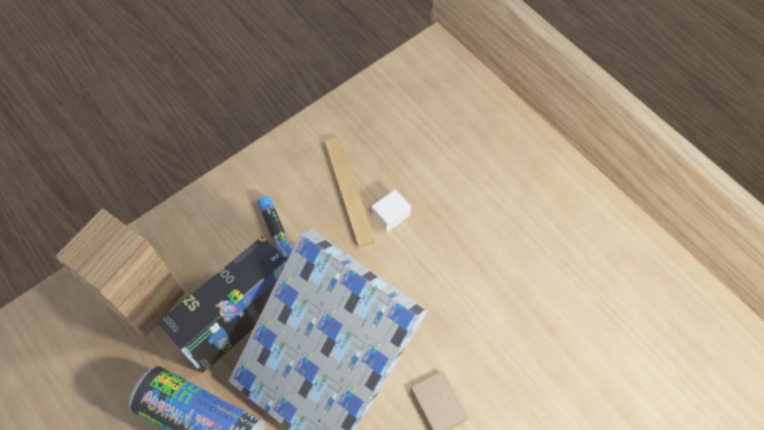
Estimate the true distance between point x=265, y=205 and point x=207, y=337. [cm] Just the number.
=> 19.1
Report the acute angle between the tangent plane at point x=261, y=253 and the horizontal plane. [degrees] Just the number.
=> 0
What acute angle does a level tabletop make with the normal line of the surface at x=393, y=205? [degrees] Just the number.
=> 89
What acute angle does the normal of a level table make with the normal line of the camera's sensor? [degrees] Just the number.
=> 26
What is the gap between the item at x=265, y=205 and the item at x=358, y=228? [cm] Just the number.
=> 7.4
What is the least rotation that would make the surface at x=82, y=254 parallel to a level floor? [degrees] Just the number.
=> 0
